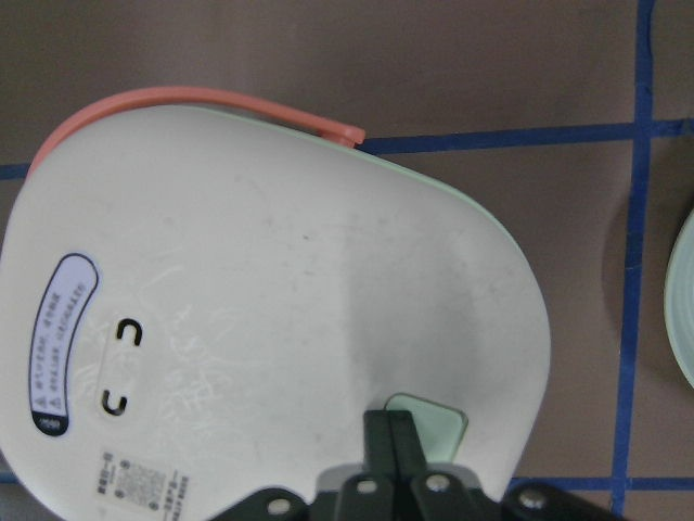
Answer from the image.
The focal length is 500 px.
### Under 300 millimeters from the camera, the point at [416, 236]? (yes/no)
yes

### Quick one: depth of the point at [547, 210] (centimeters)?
31.5

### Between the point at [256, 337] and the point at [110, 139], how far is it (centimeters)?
7.6

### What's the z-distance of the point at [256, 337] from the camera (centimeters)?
15.2

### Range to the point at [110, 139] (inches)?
6.1

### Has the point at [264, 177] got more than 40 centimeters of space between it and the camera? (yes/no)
no

